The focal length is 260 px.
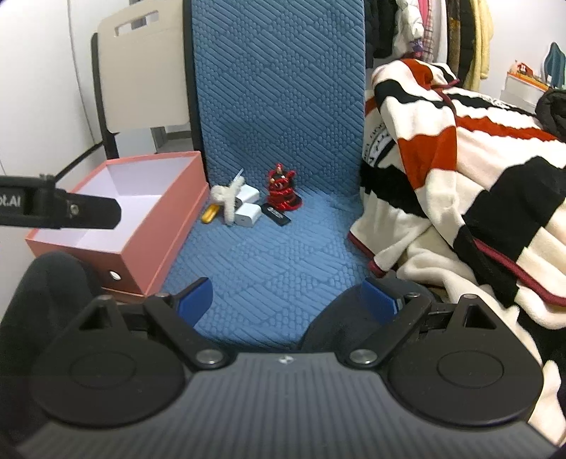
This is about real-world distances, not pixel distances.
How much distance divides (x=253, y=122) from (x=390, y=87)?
0.980 feet

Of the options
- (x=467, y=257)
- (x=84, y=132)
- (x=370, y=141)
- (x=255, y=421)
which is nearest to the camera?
(x=255, y=421)

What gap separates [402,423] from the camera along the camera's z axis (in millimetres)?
34

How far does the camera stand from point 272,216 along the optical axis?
21.51 inches

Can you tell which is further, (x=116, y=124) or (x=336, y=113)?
(x=116, y=124)

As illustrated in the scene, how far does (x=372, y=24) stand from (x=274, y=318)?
1.43 metres

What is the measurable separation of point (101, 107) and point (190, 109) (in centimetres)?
31.5

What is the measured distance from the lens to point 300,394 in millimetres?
45

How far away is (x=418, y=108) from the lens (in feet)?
1.29

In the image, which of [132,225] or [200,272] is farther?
[132,225]

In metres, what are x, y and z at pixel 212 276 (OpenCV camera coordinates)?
(-0.125, 0.099, 0.425)

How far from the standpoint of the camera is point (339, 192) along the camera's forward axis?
0.60 m

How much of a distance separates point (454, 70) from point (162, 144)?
1.61m

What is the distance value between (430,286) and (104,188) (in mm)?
753

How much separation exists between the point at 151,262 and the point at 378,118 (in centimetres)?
56.7

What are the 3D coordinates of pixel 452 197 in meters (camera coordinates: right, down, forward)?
(0.185, -0.023, 0.254)

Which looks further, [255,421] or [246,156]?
[246,156]

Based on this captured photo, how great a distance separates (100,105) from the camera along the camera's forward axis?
551 millimetres

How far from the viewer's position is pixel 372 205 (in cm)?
42.7

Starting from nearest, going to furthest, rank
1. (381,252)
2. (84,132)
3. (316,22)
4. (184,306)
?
1. (184,306)
2. (381,252)
3. (316,22)
4. (84,132)

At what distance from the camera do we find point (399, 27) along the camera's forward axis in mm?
1046

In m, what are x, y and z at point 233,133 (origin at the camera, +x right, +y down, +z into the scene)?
(-0.119, -0.188, 0.555)

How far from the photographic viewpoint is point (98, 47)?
46.1cm
